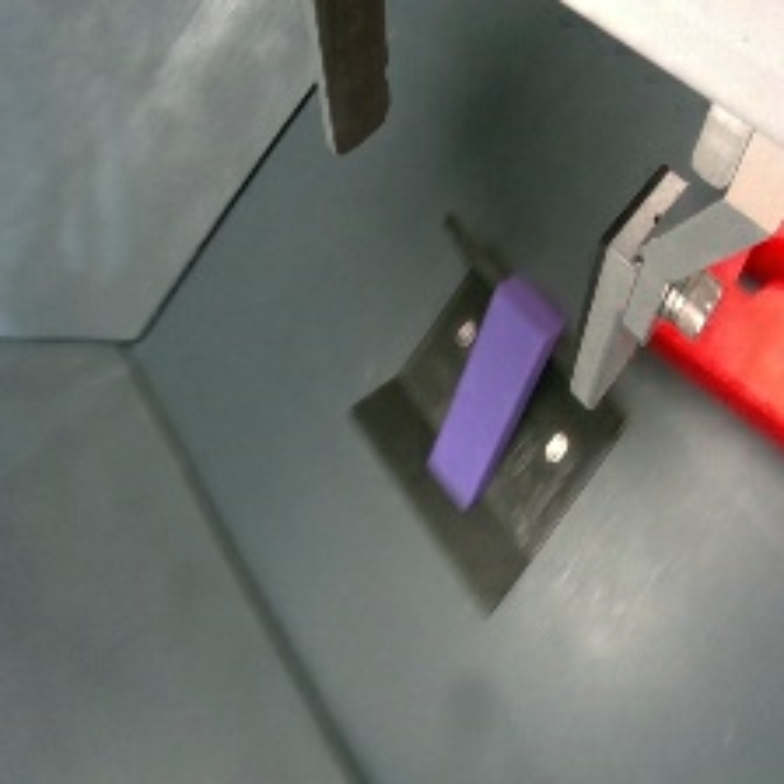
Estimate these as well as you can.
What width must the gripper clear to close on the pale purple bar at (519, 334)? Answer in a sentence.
The span of the pale purple bar at (519, 334) from edge to edge is 33 mm.
